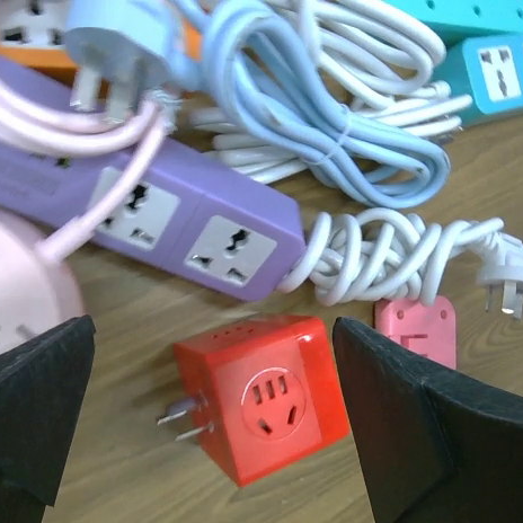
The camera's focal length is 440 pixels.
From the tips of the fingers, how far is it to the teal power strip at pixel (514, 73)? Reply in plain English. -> The teal power strip at pixel (514, 73) sits 284mm from the gripper's fingertips.
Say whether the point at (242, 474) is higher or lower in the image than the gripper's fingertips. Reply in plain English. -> In the image, the point at (242, 474) appears lower than the gripper's fingertips.
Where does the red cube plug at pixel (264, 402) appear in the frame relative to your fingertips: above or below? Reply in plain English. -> The red cube plug at pixel (264, 402) appears below the fingertips in the frame.
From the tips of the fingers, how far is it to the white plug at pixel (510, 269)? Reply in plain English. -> The white plug at pixel (510, 269) sits 184mm from the gripper's fingertips.
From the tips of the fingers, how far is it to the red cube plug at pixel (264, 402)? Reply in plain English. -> The red cube plug at pixel (264, 402) sits 58mm from the gripper's fingertips.
